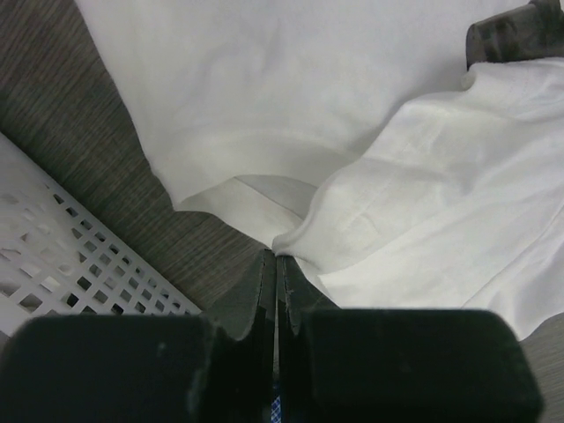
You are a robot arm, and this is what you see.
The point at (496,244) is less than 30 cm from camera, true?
yes
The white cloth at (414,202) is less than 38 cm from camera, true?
yes
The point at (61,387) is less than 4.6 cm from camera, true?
yes
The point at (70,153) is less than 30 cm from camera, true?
yes
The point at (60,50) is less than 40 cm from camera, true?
yes
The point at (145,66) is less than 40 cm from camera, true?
yes
